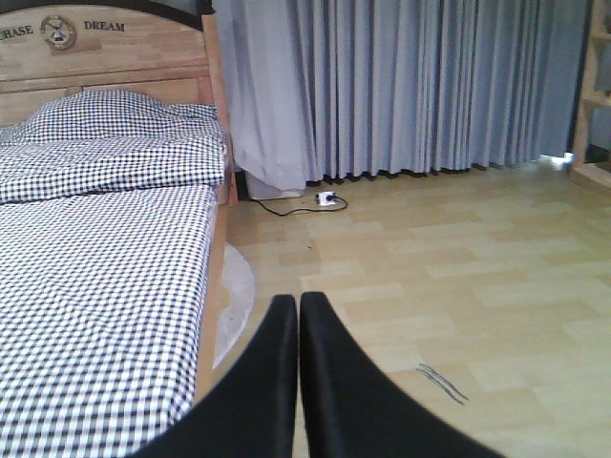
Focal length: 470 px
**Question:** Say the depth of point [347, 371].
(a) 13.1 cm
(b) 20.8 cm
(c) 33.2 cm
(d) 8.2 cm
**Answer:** d

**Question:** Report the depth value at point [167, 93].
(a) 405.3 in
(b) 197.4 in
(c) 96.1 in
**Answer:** c

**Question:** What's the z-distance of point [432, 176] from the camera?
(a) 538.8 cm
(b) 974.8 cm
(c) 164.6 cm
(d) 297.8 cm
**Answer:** d

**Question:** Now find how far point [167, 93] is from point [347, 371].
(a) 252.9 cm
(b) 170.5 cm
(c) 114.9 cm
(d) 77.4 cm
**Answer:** a

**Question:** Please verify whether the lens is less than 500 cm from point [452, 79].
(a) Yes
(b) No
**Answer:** a

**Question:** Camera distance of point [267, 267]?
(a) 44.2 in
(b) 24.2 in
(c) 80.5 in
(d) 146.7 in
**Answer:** c

